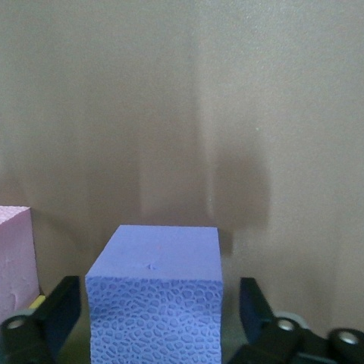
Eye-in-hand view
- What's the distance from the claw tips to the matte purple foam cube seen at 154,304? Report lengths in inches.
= 1.7
